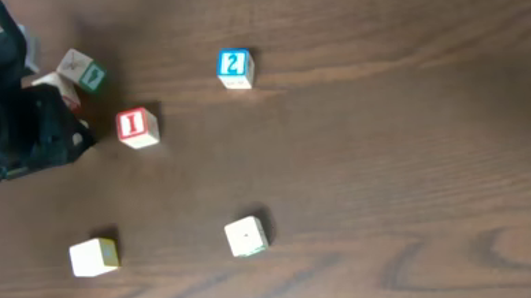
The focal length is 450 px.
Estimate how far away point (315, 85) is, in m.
0.475
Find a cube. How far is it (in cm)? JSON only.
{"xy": [247, 238], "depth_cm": 42.3}
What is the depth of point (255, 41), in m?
0.490
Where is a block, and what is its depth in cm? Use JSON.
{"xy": [234, 58], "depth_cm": 45.5}
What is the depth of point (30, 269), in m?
0.466
